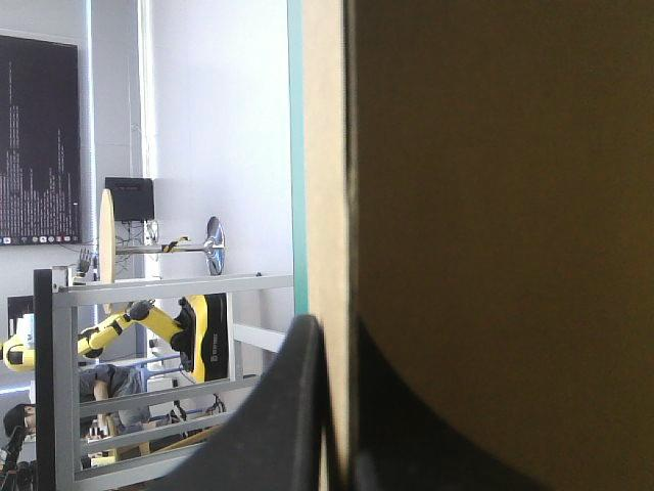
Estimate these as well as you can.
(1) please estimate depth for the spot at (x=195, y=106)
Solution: Around 393.9 centimetres.
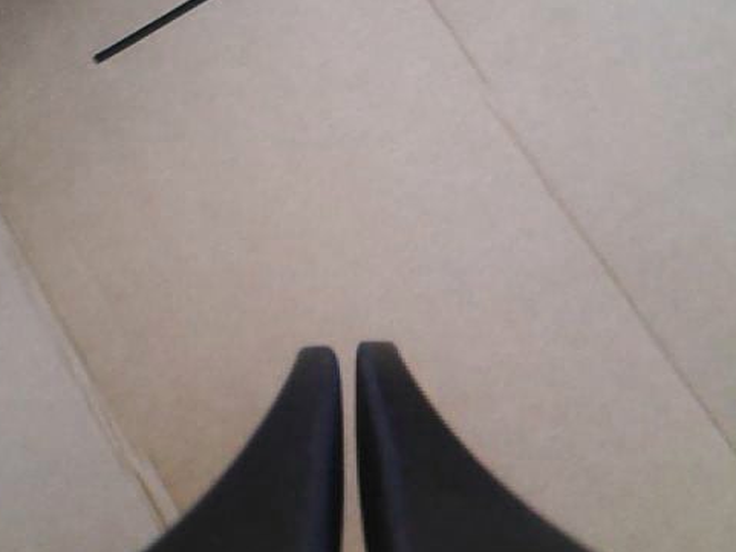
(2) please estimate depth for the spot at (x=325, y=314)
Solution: Around 28.8 centimetres.
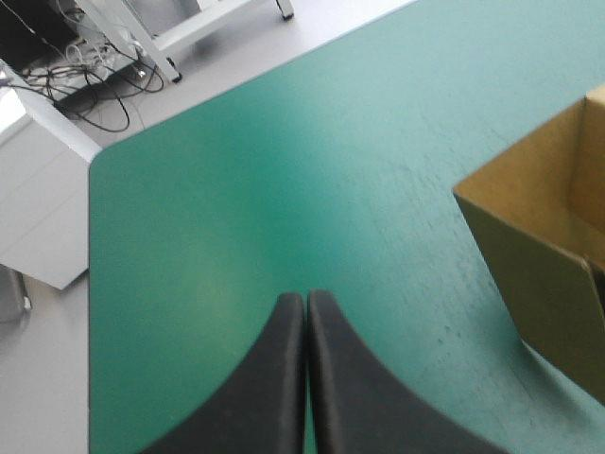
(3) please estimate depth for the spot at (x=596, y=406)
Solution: Around 36.2 centimetres.
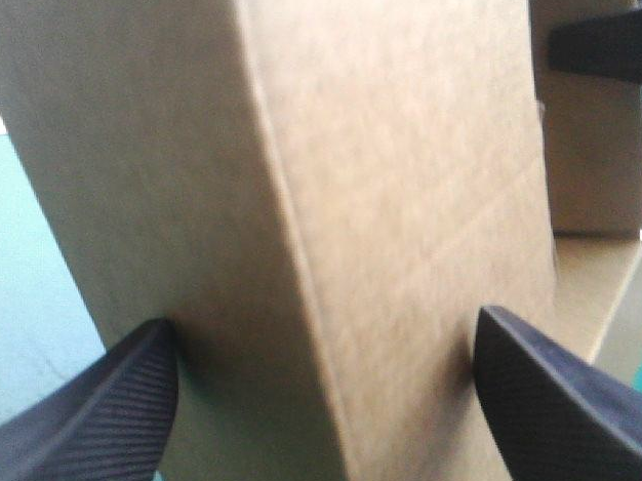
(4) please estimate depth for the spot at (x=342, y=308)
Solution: Around 8.9 centimetres.
